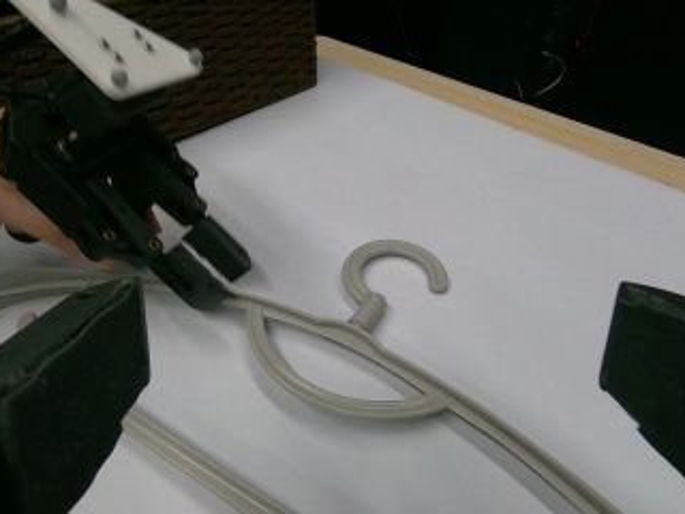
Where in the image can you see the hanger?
[356,363]

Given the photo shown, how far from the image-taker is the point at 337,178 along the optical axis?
382 mm

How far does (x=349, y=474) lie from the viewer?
0.685ft

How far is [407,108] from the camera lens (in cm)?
47.2

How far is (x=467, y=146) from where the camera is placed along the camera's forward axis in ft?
1.357

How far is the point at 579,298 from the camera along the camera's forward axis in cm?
28.1

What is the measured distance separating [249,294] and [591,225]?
240 mm

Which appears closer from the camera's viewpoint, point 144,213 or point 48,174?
point 48,174

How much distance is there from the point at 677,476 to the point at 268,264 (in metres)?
0.238

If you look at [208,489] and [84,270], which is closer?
[208,489]

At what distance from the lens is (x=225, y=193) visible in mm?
370

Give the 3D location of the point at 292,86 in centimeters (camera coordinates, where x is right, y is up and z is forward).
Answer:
(-5.4, 18.1, 49.3)

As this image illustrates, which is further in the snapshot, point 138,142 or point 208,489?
point 138,142

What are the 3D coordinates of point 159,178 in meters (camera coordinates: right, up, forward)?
(-0.104, 0.045, 0.261)

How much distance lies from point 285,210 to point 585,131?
0.332 metres

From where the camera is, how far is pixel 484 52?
4.999 ft

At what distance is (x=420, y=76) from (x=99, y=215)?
475 mm

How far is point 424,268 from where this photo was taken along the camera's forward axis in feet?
0.993
